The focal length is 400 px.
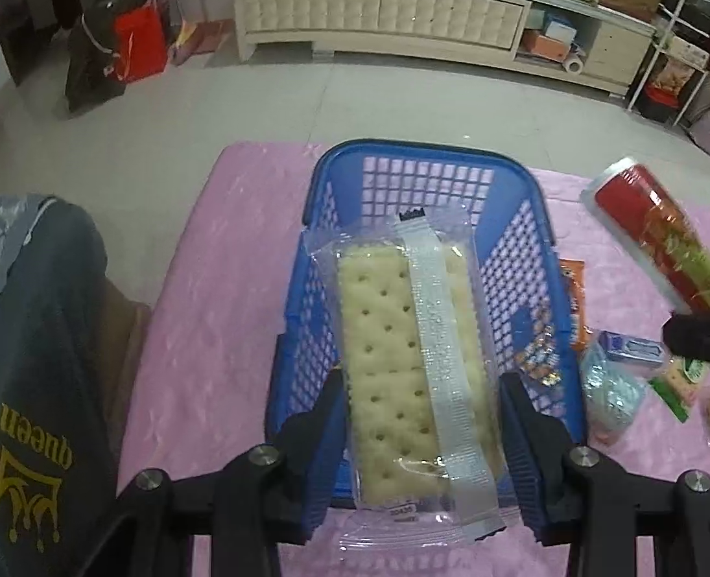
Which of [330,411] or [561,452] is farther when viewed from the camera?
[330,411]

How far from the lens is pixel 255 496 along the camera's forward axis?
66 millimetres

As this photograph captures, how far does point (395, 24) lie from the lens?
4.130 ft

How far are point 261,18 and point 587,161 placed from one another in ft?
4.374

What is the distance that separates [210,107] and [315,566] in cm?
141.2

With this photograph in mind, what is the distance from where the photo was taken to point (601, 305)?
1.214 feet

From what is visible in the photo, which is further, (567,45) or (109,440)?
(567,45)

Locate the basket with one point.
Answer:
[311,295]

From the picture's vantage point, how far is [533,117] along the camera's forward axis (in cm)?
124.3

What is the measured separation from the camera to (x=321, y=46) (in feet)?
4.456

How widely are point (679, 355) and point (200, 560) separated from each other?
13.93 inches

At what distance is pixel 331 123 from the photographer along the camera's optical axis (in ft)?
3.910

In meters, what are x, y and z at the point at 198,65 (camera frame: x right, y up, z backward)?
(-0.721, 0.938, -1.435)

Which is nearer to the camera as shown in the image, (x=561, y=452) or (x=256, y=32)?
(x=561, y=452)

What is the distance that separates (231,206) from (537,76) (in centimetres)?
156.2

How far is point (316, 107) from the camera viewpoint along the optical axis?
1237 millimetres

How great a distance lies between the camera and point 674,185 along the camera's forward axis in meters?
1.112

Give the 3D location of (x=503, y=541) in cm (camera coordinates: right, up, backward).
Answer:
(11.1, -20.8, -25.9)
